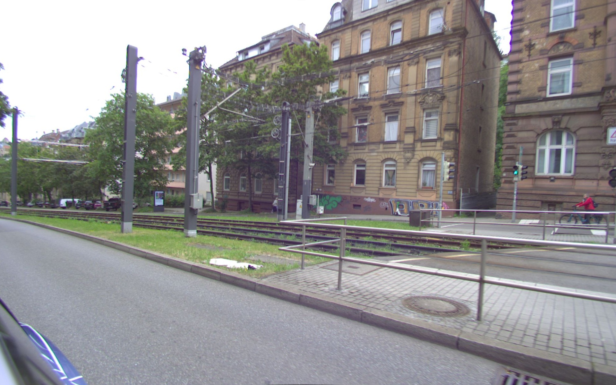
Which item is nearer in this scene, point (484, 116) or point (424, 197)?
point (424, 197)

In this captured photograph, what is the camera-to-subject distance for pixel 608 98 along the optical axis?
16237mm

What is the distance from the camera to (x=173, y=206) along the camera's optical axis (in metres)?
47.8

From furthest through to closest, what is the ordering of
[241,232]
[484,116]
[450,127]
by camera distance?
1. [484,116]
2. [450,127]
3. [241,232]

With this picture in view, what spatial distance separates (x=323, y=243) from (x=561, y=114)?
16.9 metres

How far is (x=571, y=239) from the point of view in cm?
1064

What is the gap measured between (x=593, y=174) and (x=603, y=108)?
339 cm

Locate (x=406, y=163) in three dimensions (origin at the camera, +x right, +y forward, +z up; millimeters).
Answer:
(7775, 23972, 2058)

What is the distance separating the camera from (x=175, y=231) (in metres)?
14.0

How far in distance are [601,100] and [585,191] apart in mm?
4626

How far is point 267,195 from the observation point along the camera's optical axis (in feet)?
110

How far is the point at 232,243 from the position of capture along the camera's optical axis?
1086 cm

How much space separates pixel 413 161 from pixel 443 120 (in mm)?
3431

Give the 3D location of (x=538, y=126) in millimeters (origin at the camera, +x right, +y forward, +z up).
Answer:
(13927, 18910, 3743)

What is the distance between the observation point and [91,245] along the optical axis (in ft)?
34.9

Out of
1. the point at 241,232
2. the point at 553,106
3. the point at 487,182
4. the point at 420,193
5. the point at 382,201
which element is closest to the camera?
the point at 241,232

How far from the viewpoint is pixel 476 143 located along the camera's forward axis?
87.0 ft

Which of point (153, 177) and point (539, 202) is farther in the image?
point (153, 177)

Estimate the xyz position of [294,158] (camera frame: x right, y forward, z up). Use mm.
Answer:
(-632, 23656, 2335)

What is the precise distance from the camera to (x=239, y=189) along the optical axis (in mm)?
36820

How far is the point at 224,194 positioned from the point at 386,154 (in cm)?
2112

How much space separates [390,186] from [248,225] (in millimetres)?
12748

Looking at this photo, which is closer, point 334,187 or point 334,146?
point 334,146
